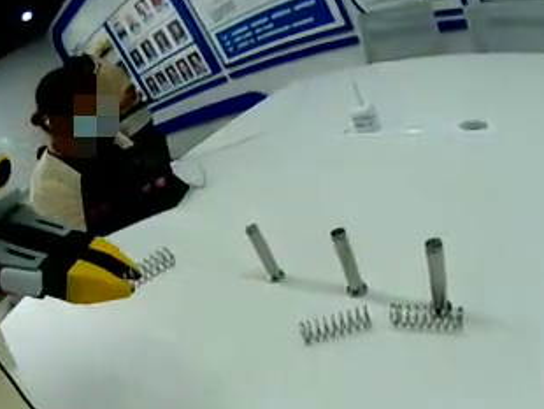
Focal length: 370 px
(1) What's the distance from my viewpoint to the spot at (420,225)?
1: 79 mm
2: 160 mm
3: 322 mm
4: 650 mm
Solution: 3
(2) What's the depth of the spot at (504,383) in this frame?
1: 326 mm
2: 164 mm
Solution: 2
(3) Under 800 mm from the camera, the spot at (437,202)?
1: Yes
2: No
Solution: 1
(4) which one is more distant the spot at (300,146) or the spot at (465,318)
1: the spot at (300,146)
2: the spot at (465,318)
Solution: 1
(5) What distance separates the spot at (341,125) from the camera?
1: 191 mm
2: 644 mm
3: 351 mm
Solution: 2
